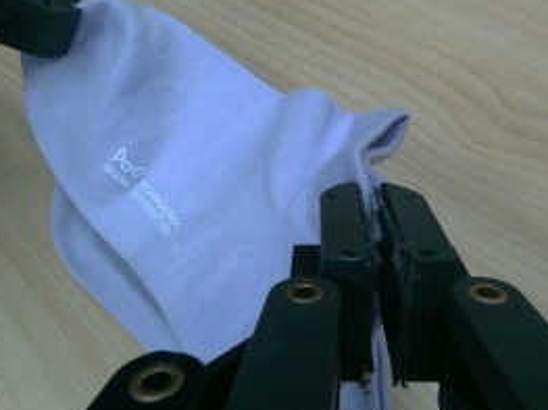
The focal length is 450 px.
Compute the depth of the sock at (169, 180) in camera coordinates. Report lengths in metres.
0.166

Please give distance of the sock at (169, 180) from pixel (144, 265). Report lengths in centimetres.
3.4

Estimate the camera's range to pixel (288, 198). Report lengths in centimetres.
13.0

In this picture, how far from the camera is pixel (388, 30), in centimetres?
23.6

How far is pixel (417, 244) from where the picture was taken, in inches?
3.1

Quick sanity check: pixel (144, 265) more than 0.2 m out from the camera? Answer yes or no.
no

